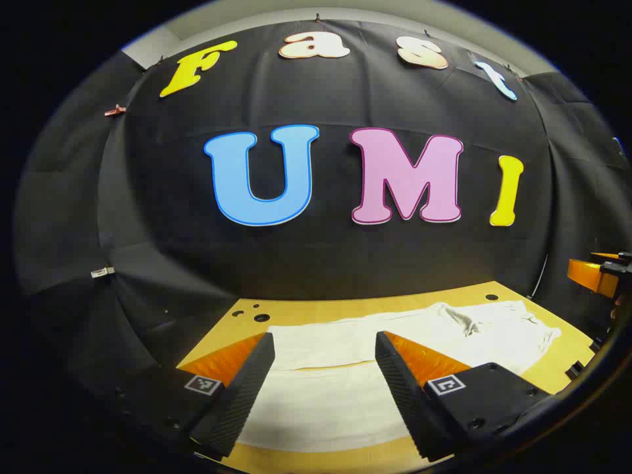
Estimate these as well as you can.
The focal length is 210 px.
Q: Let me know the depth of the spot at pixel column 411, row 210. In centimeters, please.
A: Approximately 51.6 centimetres.
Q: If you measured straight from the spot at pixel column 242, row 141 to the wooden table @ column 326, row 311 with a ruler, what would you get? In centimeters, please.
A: Approximately 60.9 centimetres.
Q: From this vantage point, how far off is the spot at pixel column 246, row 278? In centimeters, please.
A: Approximately 64.2 centimetres.
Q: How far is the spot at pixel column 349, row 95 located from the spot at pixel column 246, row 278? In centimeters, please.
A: Approximately 68.1 centimetres.
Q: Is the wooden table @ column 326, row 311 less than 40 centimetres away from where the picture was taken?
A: No.
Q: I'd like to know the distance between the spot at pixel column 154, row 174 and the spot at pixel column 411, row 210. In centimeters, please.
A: Approximately 79.8 centimetres.
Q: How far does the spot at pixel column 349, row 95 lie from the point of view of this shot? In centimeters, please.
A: Approximately 42.5 centimetres.
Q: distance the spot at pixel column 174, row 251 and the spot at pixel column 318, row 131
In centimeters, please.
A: Approximately 61.6 centimetres.
